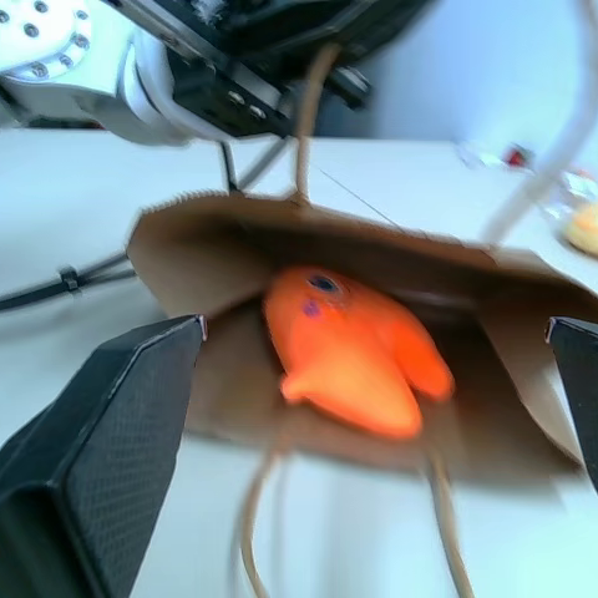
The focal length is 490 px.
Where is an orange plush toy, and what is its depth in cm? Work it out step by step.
Location: (354, 349)
Opposite edges: (267, 322), (452, 388)
Apparent span = √((452 - 267)² + (388 - 322)²) = 196 px
Physical span ≈ 10.5 cm
Depth = focal length · physical span / apparent span = 490 · 10.5 / 196 = 26.2 cm
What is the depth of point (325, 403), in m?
0.23
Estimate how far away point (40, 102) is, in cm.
22.2
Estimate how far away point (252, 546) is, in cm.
19.6
